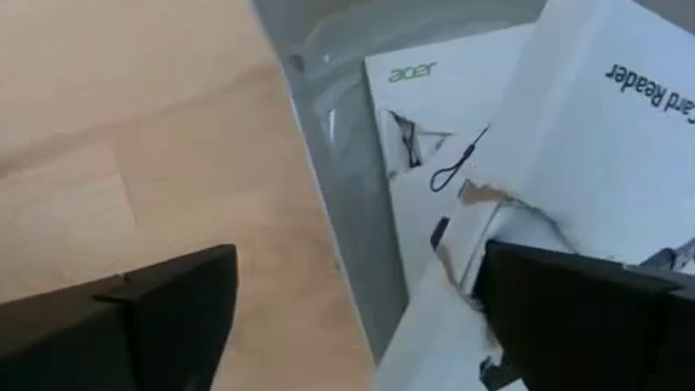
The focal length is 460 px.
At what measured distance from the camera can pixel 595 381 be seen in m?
0.075

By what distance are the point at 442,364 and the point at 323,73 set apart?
14.4 centimetres

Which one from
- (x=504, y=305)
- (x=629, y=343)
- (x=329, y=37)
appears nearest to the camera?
(x=629, y=343)

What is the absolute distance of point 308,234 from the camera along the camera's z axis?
21.7 centimetres

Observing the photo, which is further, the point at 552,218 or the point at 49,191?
the point at 49,191

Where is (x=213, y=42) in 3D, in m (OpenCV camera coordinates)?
(-0.065, -0.074, 0.217)

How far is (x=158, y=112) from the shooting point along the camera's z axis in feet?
0.715

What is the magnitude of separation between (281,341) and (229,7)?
16.1 cm

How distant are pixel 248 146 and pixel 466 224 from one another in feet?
0.443

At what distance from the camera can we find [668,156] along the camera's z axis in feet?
0.370

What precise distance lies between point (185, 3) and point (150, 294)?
196mm

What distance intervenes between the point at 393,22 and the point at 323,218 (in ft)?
0.314

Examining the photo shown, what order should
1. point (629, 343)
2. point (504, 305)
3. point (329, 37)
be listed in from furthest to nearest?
point (329, 37), point (504, 305), point (629, 343)

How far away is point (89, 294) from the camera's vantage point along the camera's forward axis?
0.061 meters

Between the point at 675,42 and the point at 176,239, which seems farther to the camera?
the point at 176,239

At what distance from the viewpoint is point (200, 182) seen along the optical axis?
0.218m

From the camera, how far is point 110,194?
218 millimetres

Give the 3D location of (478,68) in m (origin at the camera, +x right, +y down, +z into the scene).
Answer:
(0.057, -0.056, 0.205)

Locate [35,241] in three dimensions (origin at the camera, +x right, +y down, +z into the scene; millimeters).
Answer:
(-156, 23, 218)

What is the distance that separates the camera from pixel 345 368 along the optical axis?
0.217 metres

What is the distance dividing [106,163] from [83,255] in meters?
0.046

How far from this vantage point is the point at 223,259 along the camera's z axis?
0.295ft

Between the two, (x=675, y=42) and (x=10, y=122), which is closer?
(x=675, y=42)
